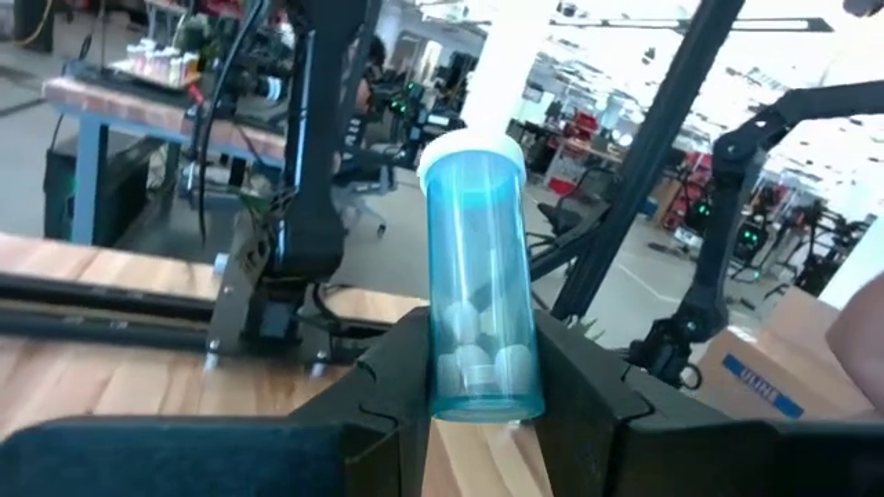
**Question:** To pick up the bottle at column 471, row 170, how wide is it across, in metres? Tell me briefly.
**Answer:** Maybe 0.022 metres.

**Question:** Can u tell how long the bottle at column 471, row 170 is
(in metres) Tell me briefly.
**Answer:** Probably 0.068 metres.

